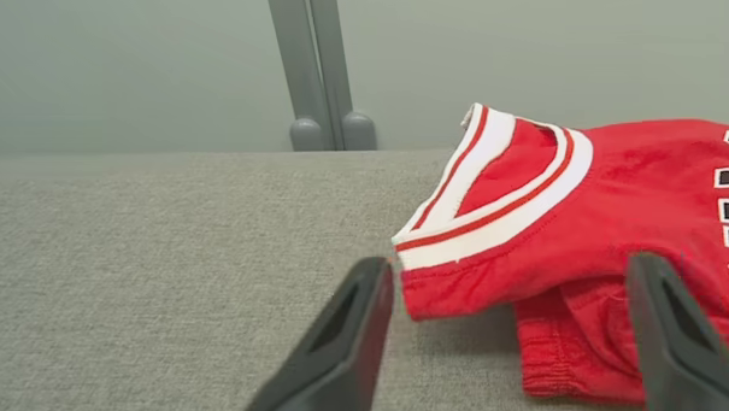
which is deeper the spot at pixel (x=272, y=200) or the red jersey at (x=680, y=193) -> the spot at pixel (x=272, y=200)
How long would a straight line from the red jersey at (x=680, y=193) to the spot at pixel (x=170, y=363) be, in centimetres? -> approximately 22.8 cm
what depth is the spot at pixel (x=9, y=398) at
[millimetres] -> approximately 266 mm
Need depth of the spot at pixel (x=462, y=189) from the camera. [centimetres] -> approximately 26.0 cm
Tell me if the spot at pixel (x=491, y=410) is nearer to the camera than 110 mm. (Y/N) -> N
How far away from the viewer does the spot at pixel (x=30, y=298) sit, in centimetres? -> approximately 31.7 cm
